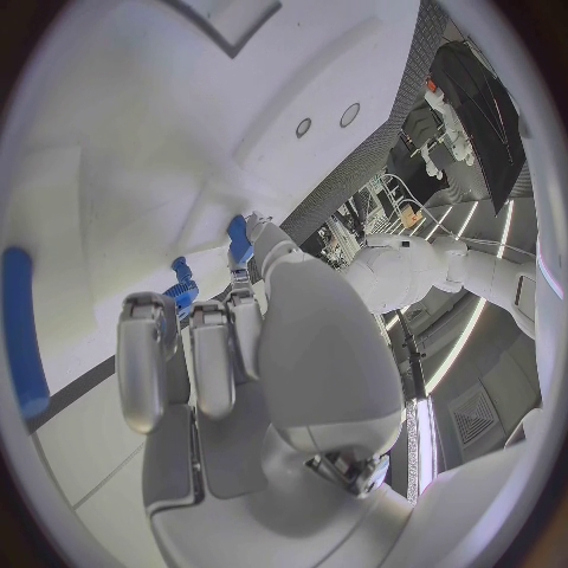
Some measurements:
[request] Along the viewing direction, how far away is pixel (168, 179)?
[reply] 6.0 cm.
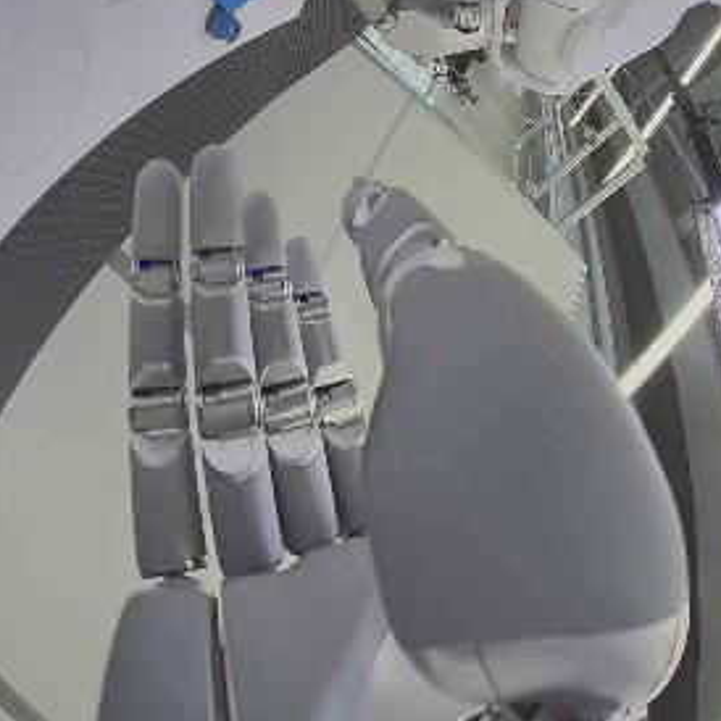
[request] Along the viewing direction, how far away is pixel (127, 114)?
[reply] 19.1 cm.
